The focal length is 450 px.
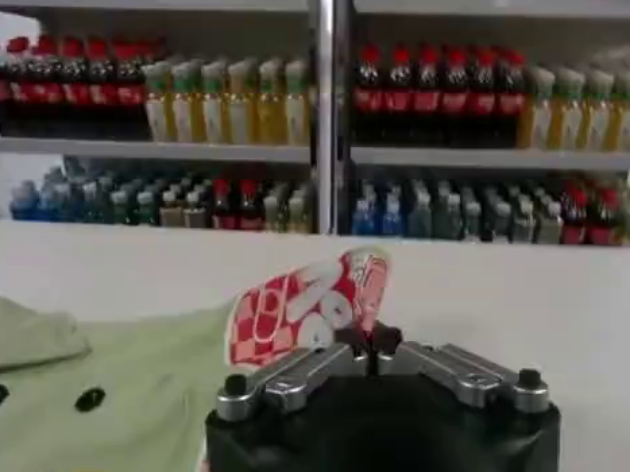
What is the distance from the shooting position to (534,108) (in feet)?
3.509

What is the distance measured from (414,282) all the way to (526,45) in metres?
1.220

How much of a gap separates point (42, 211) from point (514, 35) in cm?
144.9

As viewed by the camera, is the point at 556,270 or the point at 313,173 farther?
the point at 313,173

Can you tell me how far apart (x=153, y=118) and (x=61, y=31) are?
0.570m

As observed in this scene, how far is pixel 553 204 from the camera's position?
3.799 ft

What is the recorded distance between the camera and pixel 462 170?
1.354 m

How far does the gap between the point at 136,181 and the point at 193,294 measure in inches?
44.95

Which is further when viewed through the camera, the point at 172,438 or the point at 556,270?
the point at 556,270

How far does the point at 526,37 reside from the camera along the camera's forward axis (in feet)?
4.208

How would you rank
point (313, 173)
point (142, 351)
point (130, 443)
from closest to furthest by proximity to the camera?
point (130, 443) < point (142, 351) < point (313, 173)

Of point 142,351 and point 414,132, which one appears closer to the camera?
point 142,351

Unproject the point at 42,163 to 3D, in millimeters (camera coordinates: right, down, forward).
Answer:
(-1143, -303, 1992)

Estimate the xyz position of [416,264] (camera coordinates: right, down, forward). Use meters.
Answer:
(0.097, 0.028, 0.420)

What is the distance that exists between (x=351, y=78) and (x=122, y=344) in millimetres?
939

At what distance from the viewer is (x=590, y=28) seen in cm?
126.3

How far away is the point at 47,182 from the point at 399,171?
3.509 feet

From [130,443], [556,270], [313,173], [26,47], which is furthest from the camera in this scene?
[26,47]

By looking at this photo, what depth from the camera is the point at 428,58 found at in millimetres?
1099

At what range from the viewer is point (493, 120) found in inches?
43.94

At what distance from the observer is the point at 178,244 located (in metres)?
0.467

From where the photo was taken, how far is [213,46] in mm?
1400

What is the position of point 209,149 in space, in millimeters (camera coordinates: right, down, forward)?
(-269, -225, 1190)
